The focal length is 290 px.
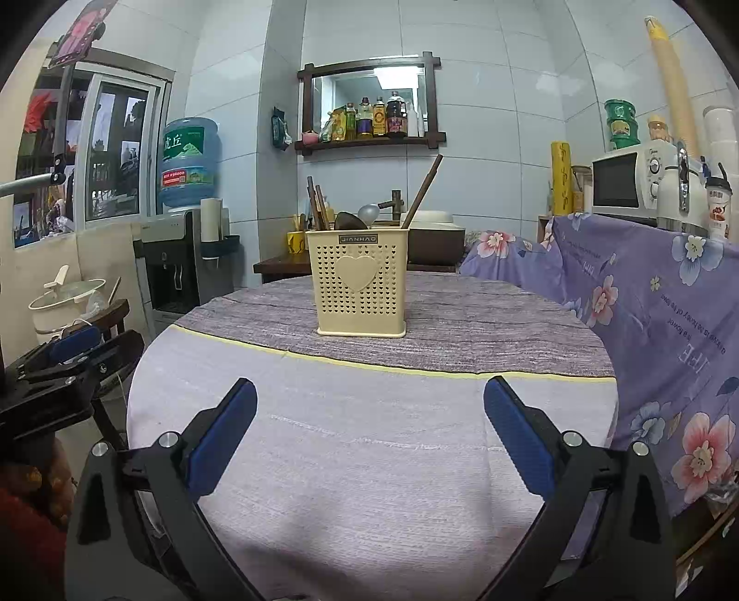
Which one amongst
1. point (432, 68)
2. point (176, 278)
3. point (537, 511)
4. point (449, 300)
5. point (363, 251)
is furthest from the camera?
point (432, 68)

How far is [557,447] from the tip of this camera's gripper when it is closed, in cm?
8.7

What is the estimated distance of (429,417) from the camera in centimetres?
24.2

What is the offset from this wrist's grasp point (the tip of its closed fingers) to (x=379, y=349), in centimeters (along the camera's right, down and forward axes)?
(1.1, 3.3, 25.4)

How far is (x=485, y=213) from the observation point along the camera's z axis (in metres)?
1.326

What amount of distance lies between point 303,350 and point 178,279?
3.067ft

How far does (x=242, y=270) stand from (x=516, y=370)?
1.206 metres

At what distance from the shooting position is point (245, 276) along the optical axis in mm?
1217

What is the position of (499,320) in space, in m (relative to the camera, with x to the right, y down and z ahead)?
(0.225, 0.038, 0.457)

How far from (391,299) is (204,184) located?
3.473 ft

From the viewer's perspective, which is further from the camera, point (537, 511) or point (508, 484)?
point (508, 484)

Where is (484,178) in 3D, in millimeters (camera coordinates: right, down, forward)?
(581, -609, 1273)

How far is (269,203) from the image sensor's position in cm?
120.0

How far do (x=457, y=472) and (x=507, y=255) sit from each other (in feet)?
2.840

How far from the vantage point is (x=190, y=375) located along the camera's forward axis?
1.002 ft

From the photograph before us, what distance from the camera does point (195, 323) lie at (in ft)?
1.567

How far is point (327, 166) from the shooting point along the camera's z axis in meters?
1.403

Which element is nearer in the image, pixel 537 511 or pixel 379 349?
pixel 537 511

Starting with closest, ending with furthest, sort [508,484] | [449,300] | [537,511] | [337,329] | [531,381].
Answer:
[537,511], [508,484], [531,381], [337,329], [449,300]

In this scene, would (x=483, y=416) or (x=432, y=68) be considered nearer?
(x=483, y=416)

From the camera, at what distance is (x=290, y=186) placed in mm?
1385

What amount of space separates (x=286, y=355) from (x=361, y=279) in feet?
0.486

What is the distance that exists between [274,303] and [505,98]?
151.0 cm

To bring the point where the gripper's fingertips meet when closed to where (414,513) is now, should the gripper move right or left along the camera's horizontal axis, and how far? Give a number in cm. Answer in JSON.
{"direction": "right", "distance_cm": 2.7}

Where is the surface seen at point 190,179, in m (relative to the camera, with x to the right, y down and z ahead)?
(-0.735, -0.484, 0.914)

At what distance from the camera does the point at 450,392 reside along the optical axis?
277 millimetres

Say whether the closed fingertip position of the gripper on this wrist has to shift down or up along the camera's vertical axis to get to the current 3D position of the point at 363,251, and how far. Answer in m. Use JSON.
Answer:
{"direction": "up", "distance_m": 0.100}
